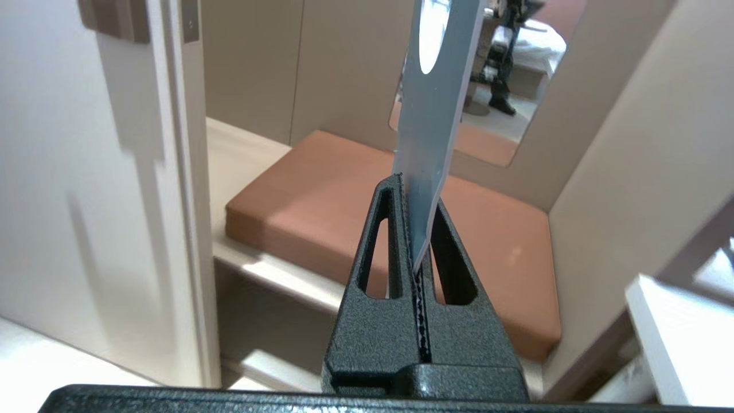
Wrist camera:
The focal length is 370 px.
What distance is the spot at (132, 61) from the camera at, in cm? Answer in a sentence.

Measured from the camera, the spot at (132, 61) is 45.1 cm away.

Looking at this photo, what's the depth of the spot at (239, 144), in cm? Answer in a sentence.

From the viewpoint of this photo, the spot at (239, 144) is 111.8 cm away.

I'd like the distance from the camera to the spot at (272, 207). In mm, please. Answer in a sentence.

Seen from the camera, the spot at (272, 207) lies at a depth of 762 mm.

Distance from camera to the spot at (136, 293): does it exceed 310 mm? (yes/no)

Yes.

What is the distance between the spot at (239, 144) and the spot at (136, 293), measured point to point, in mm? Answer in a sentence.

The segment joining the spot at (239, 144) and the spot at (136, 293) has a length of 532 mm.

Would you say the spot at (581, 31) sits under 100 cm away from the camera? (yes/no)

Yes.

